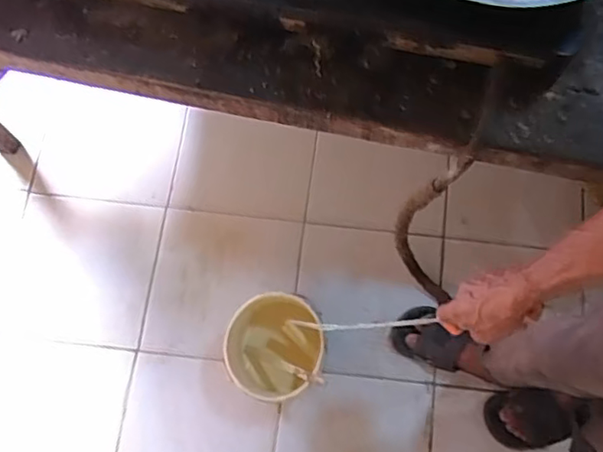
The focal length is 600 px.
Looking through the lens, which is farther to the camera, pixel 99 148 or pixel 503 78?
pixel 99 148

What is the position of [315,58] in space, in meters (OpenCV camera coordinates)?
(0.019, -0.222, 0.784)

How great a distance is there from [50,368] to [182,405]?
0.275 m

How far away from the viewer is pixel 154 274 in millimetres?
1291

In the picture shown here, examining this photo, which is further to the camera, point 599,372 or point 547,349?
point 547,349

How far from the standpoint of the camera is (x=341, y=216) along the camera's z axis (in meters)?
1.265

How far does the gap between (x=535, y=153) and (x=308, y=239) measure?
24.66 inches

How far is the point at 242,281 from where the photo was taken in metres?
1.281

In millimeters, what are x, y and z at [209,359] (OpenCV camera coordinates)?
(-183, 268, 1259)

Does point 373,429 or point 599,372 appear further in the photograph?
point 373,429

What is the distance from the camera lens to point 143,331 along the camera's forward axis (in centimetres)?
127.1

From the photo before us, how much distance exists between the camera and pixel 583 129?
0.749 m

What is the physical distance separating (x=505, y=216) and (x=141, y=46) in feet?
2.737

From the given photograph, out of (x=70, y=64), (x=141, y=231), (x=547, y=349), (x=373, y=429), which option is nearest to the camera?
(x=547, y=349)

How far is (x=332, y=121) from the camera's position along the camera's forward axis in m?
0.792

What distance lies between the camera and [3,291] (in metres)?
1.340

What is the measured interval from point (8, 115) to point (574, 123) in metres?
1.296

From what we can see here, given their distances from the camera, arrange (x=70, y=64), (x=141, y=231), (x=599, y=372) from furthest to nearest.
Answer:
(x=141, y=231)
(x=70, y=64)
(x=599, y=372)

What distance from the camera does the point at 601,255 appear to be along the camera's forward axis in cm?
44.1

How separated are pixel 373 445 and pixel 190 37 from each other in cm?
83.6

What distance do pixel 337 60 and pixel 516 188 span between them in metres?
0.627

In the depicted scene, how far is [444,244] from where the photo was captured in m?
1.258

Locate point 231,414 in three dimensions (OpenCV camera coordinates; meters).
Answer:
(-0.134, 0.367, 1.225)
